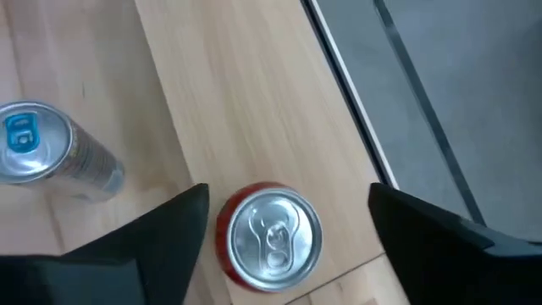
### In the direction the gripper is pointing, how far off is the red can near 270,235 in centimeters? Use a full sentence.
Along the tool axis, the red can near 270,235 sits beyond the tool tip by 2.6 centimeters.

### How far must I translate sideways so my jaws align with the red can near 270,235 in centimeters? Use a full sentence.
The side offset from the fingertips to the red can near 270,235 works out to 1.0 centimeters left.

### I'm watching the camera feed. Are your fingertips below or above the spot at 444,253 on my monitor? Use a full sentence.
The fingertips appear above the spot at 444,253 in the photo.

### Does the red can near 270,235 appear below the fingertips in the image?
Yes.

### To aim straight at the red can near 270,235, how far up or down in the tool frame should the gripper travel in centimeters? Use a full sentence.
According to the wrist camera, the red can near 270,235 sits relative to the claw's center line at 3.9 centimeters down.

